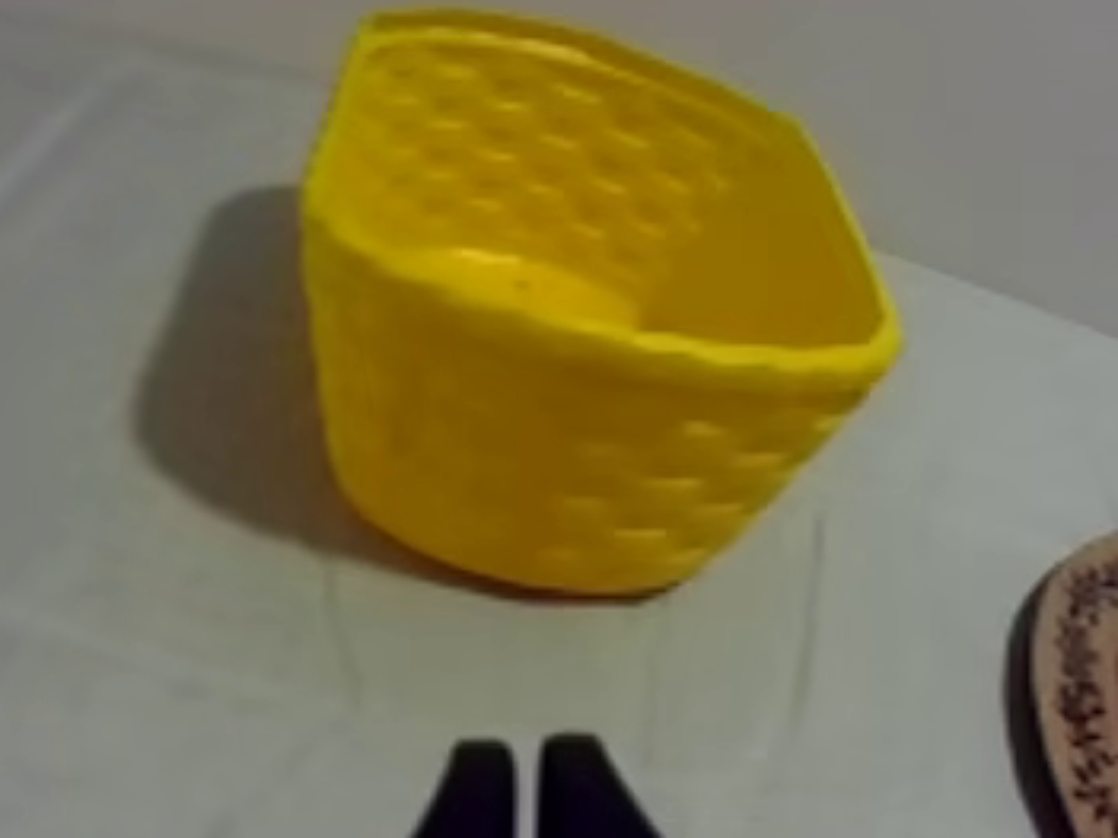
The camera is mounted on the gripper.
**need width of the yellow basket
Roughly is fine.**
7 in.

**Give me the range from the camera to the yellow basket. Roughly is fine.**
13 in.

